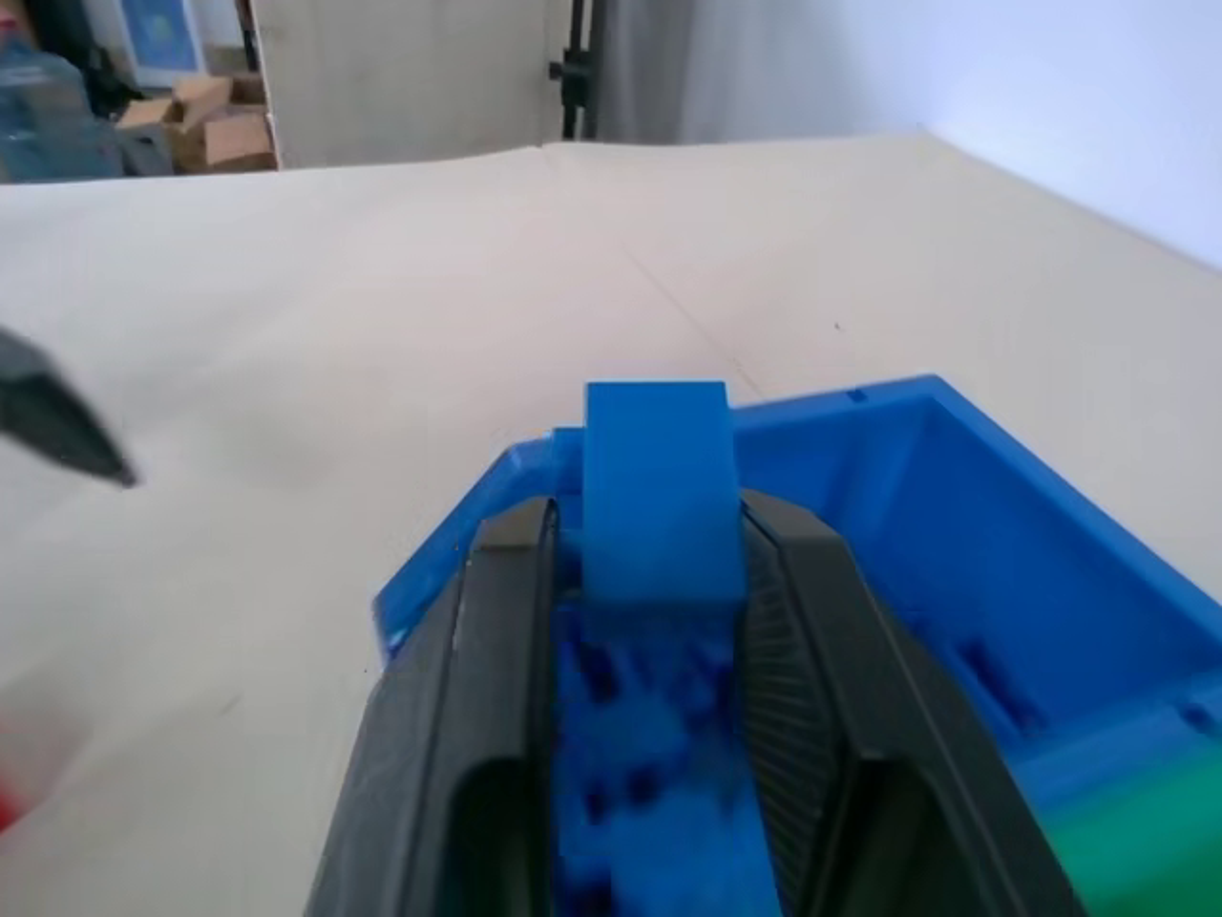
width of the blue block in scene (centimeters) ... 2
